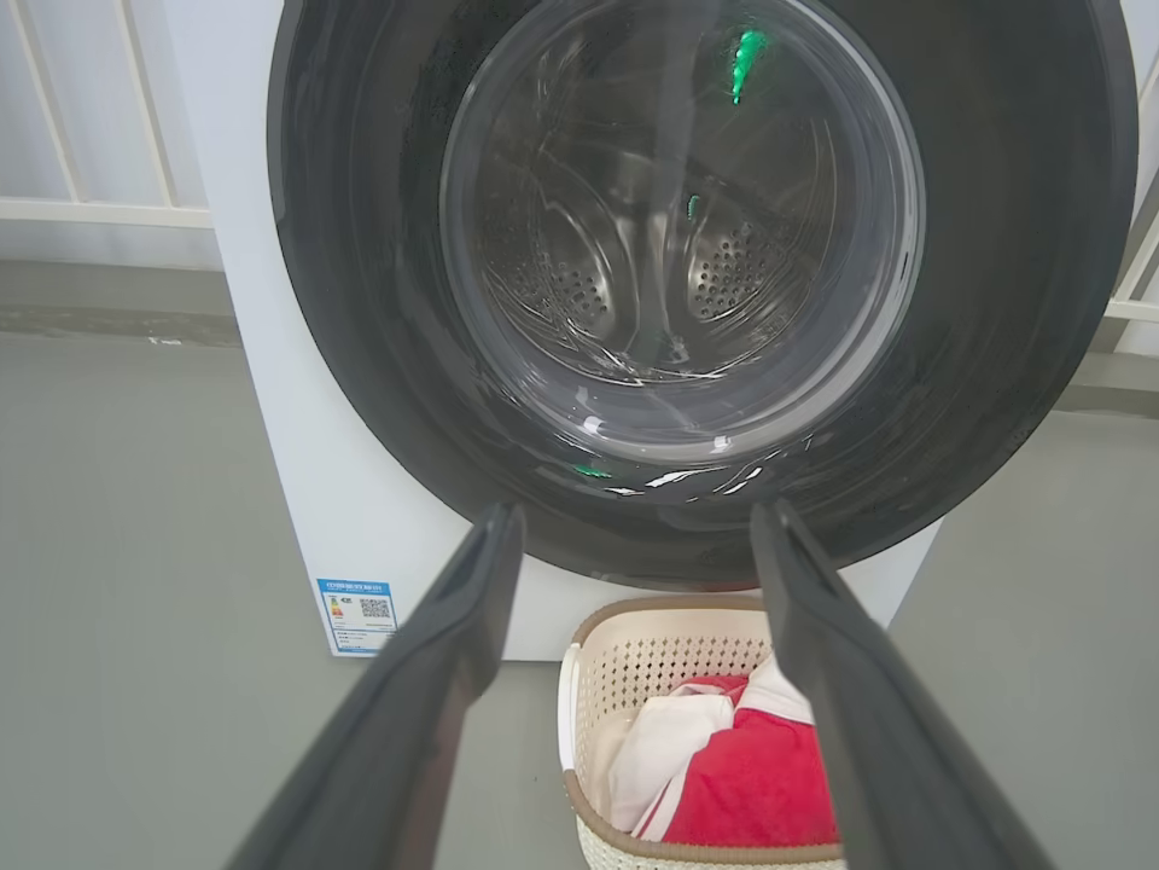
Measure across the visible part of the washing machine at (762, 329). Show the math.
True size ≈ 60.6 cm
Endpoints: (240, 329), (1093, 329)
Size in pixels = 1093 - 240 = 853 px
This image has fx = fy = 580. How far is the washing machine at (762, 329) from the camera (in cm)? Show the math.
Distance from the camera = focal length · true size / size in pixels = 580 · 60.6 / 853 = 41.2 cm
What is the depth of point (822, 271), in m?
0.46
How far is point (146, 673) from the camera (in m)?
0.54
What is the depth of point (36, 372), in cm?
85.9
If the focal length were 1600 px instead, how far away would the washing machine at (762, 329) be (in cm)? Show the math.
Distance from the camera = focal length · true size / size in pixels = 1600 · 60.6 / 853 = 113.7 cm
